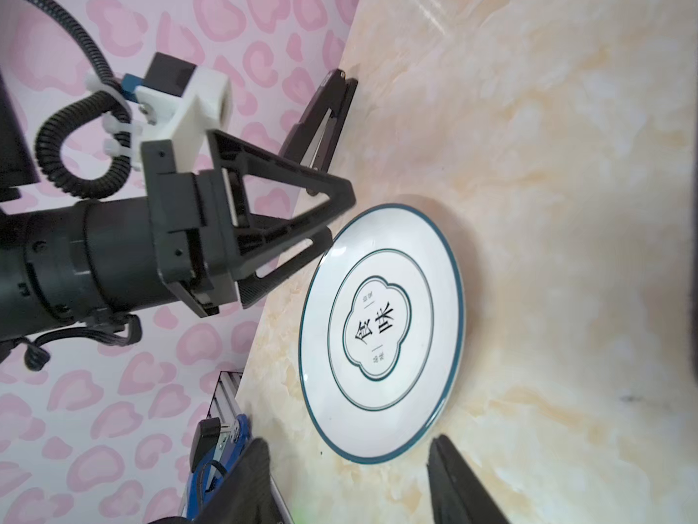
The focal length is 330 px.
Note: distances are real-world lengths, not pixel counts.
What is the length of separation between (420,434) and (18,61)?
22.16 inches

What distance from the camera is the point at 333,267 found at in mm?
354

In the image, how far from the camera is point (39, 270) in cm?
14.6

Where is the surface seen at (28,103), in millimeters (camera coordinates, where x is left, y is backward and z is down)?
(382, -390, -176)

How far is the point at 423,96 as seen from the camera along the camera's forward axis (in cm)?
32.7

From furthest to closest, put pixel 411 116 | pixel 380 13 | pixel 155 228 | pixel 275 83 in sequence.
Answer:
pixel 275 83 → pixel 380 13 → pixel 411 116 → pixel 155 228

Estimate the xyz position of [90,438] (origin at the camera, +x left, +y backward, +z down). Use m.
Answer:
(0.388, -0.483, 0.249)

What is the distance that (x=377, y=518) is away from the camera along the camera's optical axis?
246 millimetres

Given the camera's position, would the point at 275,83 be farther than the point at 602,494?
Yes

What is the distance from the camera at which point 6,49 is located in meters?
0.372

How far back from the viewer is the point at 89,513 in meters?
0.499

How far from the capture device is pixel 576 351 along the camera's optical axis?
0.175 meters

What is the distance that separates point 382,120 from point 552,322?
272mm

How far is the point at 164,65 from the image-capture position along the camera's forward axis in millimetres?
200

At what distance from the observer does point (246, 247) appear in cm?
15.2

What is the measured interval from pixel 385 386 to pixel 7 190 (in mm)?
257

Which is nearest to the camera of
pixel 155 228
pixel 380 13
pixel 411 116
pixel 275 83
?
pixel 155 228

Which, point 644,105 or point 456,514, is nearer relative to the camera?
point 456,514

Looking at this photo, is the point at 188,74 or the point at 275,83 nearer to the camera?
the point at 188,74

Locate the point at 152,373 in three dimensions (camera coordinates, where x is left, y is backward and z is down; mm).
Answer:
(311, -514, 166)

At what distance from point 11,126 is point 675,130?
0.315 meters

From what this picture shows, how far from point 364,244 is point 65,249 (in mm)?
230

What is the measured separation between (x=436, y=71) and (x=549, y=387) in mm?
276
